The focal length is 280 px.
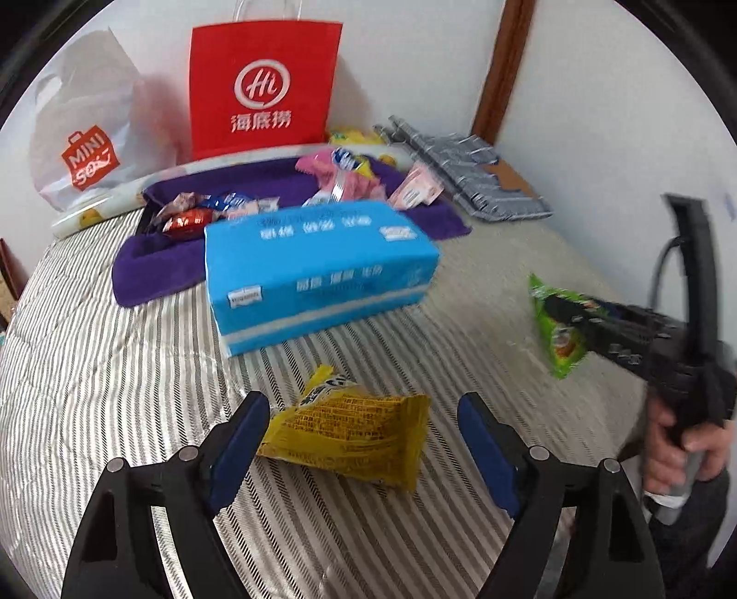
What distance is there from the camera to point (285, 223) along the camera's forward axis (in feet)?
0.582

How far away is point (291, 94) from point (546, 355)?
1.580 ft

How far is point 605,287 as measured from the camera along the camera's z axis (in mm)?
344

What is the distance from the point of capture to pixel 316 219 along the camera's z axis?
18.7 cm

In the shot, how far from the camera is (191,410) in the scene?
0.141 meters

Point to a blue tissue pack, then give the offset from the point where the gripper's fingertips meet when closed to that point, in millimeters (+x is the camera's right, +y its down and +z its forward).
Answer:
[318, 272], offset (-25, -62, 25)

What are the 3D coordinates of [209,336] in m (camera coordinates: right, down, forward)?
(-0.110, 0.011, 0.180)

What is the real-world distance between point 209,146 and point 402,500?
0.498 m

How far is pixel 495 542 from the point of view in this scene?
0.112 meters

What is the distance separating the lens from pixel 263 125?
13.61 inches

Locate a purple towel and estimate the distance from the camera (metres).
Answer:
(152,272), 0.178 metres

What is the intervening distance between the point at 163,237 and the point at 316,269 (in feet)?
0.615

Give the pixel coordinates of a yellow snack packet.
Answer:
[346, 431]

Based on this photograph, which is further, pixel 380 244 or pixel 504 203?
pixel 504 203

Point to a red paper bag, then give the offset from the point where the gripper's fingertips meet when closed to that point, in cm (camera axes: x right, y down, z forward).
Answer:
[263, 88], offset (-15.1, -38.4, 16.6)

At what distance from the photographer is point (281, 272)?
0.148 m

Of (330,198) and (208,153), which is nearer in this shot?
(330,198)

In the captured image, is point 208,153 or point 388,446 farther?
point 208,153

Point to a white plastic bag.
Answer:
(83,138)

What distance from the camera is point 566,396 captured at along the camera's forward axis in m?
0.188

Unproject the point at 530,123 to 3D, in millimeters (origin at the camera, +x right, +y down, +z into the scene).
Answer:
(407, -481, 473)

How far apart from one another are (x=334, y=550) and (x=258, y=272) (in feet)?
0.498
